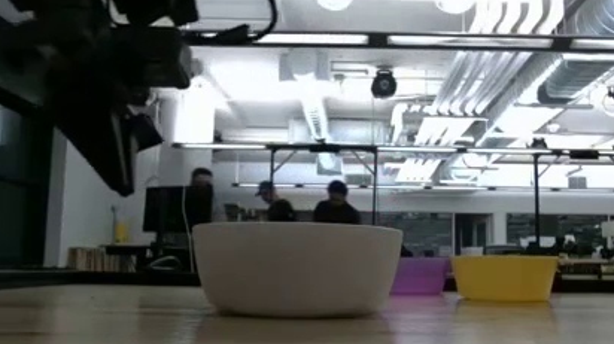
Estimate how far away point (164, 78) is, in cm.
42.6
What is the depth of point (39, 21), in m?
0.32
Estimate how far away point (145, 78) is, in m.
0.43
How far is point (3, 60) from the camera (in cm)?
31.7
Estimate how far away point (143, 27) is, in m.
0.40
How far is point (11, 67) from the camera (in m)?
0.33
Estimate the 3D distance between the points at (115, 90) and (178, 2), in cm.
11.9
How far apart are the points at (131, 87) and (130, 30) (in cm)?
4.8
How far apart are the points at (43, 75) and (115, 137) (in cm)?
7.7
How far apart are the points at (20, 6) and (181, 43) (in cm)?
16.2
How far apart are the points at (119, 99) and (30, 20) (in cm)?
7.7
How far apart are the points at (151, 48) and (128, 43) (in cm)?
1.8
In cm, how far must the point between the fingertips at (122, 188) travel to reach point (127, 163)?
2.6
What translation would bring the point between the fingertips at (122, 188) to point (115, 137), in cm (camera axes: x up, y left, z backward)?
3.9, 0.1, 1.1
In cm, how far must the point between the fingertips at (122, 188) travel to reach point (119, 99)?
7.0
